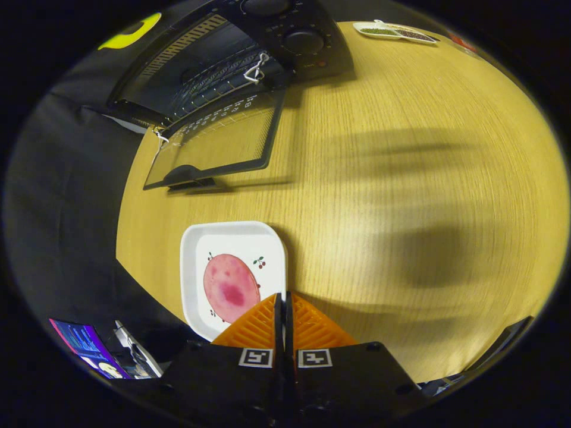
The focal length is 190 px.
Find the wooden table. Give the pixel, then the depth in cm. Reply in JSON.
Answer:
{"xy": [409, 178], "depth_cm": 12.2}

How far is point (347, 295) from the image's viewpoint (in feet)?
0.433

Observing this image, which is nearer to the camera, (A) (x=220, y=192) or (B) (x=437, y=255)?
(B) (x=437, y=255)

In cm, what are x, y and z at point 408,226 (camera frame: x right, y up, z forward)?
(8.9, -1.0, 11.8)

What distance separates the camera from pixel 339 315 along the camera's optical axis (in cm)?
13.1

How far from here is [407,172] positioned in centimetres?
12.3

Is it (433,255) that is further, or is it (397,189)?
(397,189)

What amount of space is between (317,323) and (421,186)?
0.130 metres

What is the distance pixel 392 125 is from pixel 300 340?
0.194m

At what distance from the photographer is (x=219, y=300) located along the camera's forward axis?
0.176 meters

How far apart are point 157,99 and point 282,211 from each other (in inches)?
13.09

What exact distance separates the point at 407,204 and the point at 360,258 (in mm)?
58

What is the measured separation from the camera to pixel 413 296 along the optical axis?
0.344 feet

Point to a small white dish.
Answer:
[393, 31]

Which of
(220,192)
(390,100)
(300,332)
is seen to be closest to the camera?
(300,332)

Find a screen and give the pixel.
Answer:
(84, 345)

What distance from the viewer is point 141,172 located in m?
0.408

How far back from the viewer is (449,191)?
0.338 feet

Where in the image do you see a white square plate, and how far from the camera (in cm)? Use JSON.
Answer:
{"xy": [188, 250], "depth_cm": 20.0}

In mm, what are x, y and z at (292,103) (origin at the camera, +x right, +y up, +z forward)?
(7, 153, 194)

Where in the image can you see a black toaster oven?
[236,59]

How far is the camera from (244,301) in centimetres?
16.2
